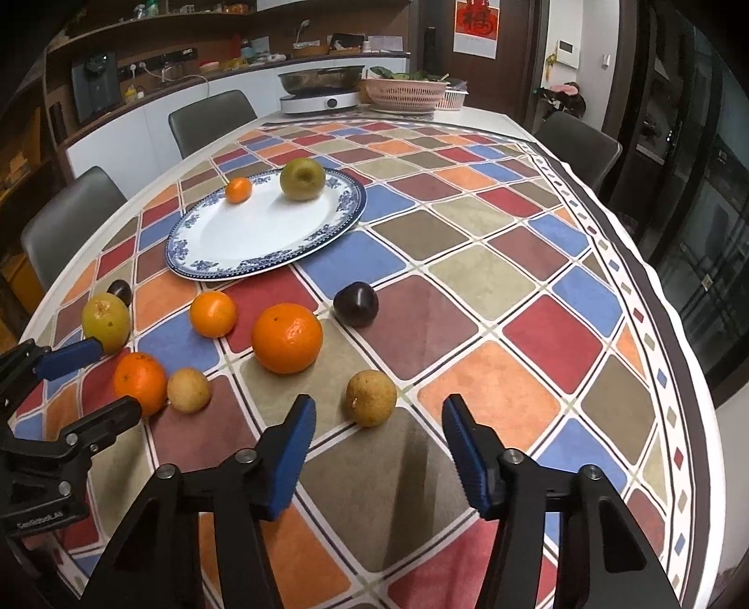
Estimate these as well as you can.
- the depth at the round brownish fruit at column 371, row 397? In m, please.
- The round brownish fruit at column 371, row 397 has a depth from the camera of 0.131m.
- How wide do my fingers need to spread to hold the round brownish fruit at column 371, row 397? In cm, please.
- To grasp the round brownish fruit at column 371, row 397, the gripper must open about 2.5cm.
